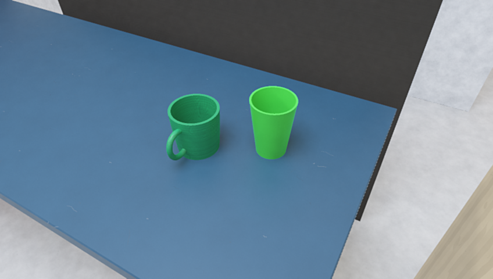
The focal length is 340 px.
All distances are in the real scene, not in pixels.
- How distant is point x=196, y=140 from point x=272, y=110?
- 14.7cm.
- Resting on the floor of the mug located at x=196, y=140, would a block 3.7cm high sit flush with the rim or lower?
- Yes.
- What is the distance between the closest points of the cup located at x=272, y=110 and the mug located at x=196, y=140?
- 5.4cm.
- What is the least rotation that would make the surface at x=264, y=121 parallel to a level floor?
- 84°.
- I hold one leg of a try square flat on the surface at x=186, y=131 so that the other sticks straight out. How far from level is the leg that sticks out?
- 2°.
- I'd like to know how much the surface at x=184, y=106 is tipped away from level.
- 87°.
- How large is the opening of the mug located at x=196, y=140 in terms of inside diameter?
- 7.9cm.
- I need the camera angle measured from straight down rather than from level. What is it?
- 47°.
